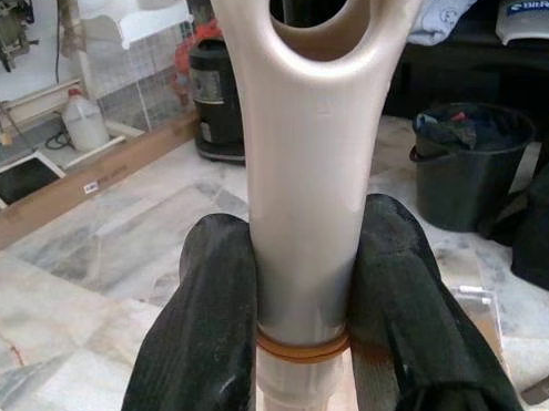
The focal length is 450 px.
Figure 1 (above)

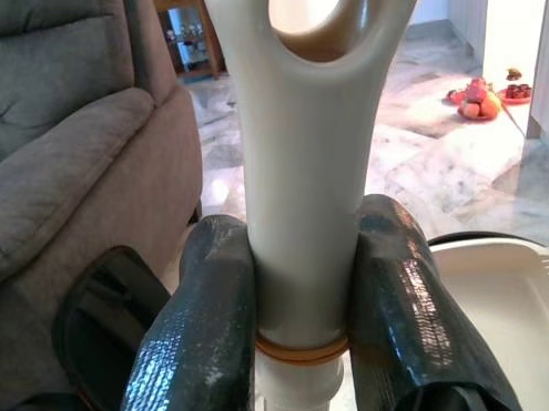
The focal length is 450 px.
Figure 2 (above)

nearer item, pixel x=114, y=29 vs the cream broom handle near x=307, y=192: The cream broom handle near x=307, y=192.
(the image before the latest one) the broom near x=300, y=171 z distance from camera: 2.7 inches.
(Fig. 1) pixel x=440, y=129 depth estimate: 45.4 inches.
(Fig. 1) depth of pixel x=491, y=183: 44.0 inches.
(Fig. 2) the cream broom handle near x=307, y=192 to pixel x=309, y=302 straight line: 1.0 inches.
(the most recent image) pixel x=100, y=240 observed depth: 35.0 inches.
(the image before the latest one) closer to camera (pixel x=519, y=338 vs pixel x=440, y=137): Pixel x=519, y=338.
